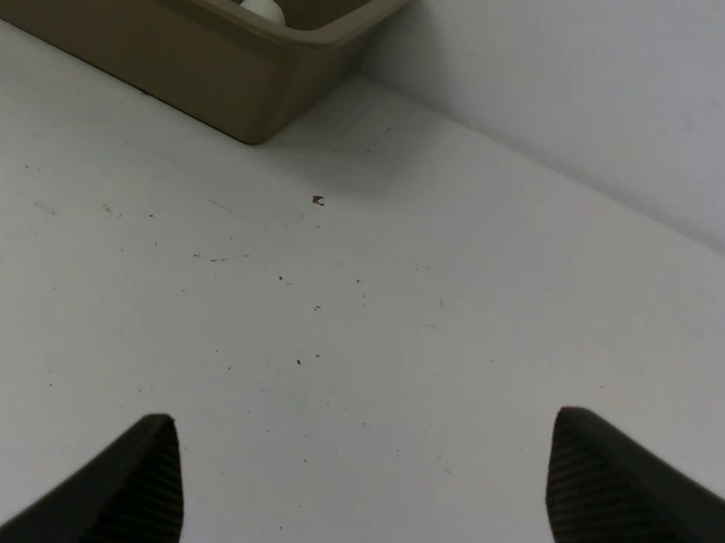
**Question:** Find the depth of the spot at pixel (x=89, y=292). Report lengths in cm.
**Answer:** The spot at pixel (x=89, y=292) sits 30.9 centimeters from the camera.

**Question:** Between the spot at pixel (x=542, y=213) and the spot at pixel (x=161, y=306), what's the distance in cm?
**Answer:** distance from the spot at pixel (x=542, y=213) to the spot at pixel (x=161, y=306) is roughly 30.6 centimeters

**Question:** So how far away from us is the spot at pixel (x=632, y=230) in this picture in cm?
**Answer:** The photo places the spot at pixel (x=632, y=230) at a depth of 54.2 centimeters.

